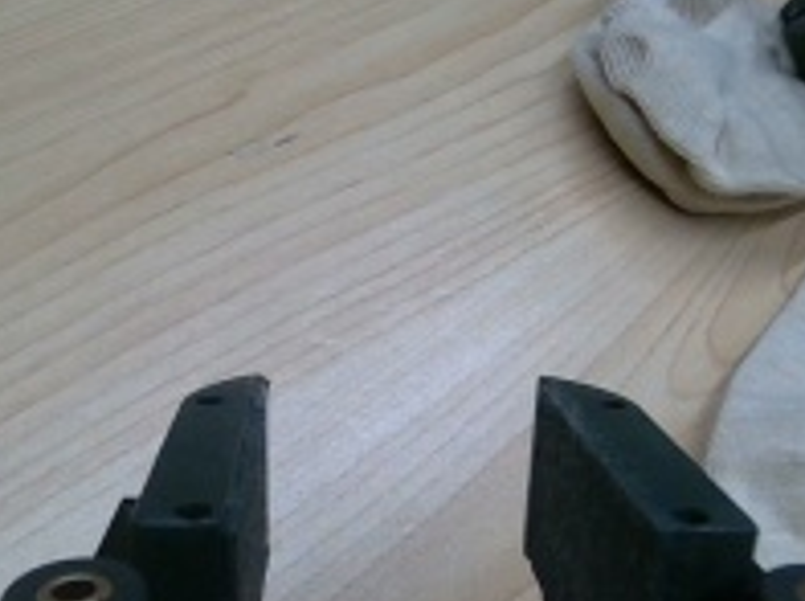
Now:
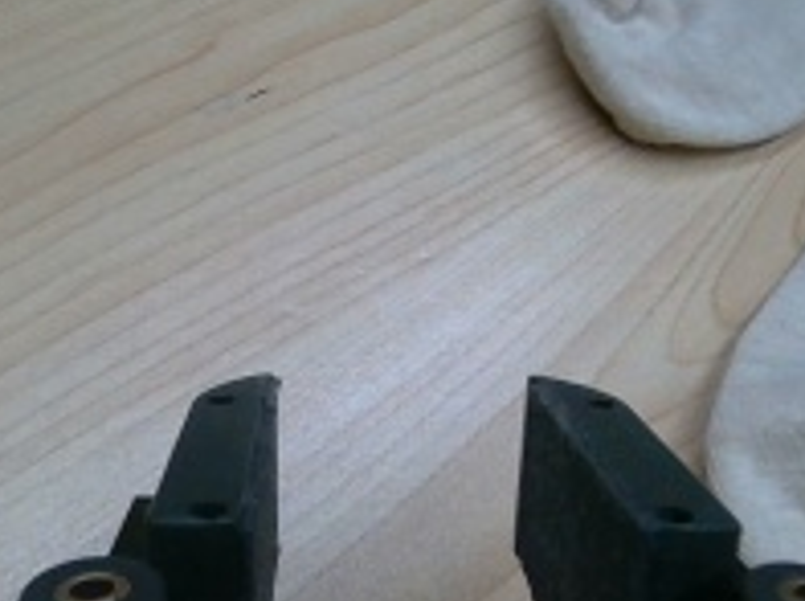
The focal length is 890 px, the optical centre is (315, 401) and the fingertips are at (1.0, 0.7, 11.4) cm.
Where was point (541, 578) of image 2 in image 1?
[554, 579]
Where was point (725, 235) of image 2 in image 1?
[718, 280]
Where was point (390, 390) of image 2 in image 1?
[413, 416]
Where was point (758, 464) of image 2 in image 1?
[751, 489]
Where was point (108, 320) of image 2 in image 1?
[150, 346]
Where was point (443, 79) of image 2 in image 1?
[460, 130]
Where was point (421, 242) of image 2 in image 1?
[440, 280]
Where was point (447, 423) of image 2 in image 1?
[466, 448]
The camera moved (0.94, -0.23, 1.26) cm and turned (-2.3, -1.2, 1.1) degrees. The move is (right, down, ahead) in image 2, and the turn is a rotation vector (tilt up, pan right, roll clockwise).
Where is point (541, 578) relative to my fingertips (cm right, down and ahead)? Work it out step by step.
In image 1: (554, 579)
Lens distortion: small
Corrected for the turn = (554, 579) rotated by (2.3, 1.2, -1.1) degrees = (575, 538)
Shift in y = 538 - 578 = -40 px
Pixels from centre = 538 - 401 = 137 px
Depth = (focal length * move down - pixels from centre * move ahead) / shift = (890 * (-0.23) - 137 * 1.26) / (-40) = (-204.7 - 172.62) / (-40) = -377.32 / (-40) = 9.4 cm
Right of the camera = (x - centre x) * depth / focal length = (541 - 315) * 9.4 / 890 = 2.4 cm
Down from the camera = (y - centre y) * depth / focal length = (578 - 401) * 9.4 / 890 = 1.9 cm
Offset = (right, down, depth) - fingertips = (2.4, 1.9, 9.4) - (1.0, 0.7, 11.4) = (1.4, 1.2, -2.0) cm
Is that point where the fingertips would close? yes
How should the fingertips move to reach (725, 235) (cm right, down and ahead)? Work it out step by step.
In image 1: (718, 280)
Lens distortion: small
Corrected for the turn = (718, 280) rotated by (2.3, 1.2, -1.1) degrees = (741, 234)
Shift in x = 741 - 725 = 16 px
Pixels from centre = 741 - 315 = 426 px
Depth = (focal length * move right - pixels from centre * move ahead) / shift = (890 * 0.94 - 426 * 1.26) / 16 = (836.6 - 536.76) / 16 = 299.84 / 16 = 18.7 cm
Right of the camera = (x - centre x) * depth / focal length = (725 - 315) * 18.7 / 890 = 8.6 cm
Down from the camera = (y - centre y) * depth / focal length = (235 - 401) * 18.7 / 890 = -3.5 cm
Offset = (right, down, depth) - fingertips = (8.6, -3.5, 18.7) - (1.0, 0.7, 11.4) = (7.6, -4.2, 7.3) cm
Is that point where the fingertips would close? no
